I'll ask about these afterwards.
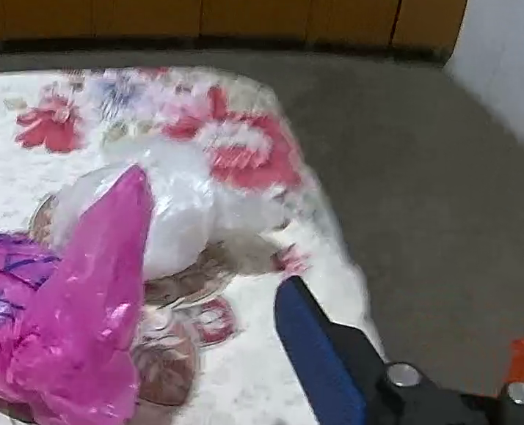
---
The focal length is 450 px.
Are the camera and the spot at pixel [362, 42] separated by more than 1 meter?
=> Yes.
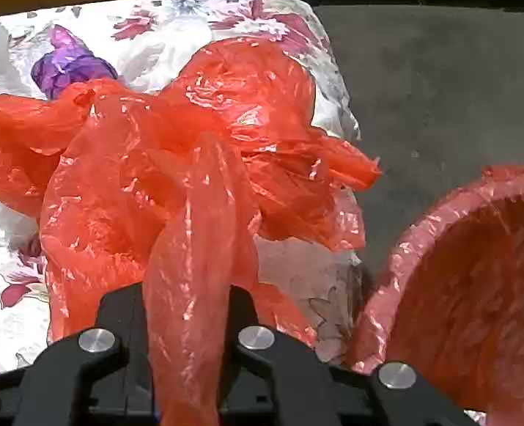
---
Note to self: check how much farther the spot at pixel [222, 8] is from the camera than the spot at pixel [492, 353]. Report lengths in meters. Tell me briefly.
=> It's 0.08 meters farther away.
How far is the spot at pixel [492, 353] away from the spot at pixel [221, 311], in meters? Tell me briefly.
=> That's roughly 0.36 meters.
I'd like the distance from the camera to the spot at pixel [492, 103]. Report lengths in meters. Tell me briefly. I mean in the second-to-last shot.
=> It's about 1.69 meters away.
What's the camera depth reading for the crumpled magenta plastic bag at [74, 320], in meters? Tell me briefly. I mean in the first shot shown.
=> Estimated at 0.12 meters.
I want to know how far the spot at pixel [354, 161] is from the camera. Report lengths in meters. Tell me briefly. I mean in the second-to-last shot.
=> Depth: 1.25 meters.
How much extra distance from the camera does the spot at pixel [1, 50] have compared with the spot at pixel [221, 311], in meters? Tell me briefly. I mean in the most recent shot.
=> Looks like 0.18 meters.
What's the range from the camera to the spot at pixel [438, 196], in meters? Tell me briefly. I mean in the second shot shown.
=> Its depth is about 0.96 meters.
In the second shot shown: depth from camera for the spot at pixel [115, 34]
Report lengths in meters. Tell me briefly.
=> Roughly 0.42 meters from the viewpoint.
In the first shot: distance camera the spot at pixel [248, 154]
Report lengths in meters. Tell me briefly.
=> Depth: 0.31 meters.
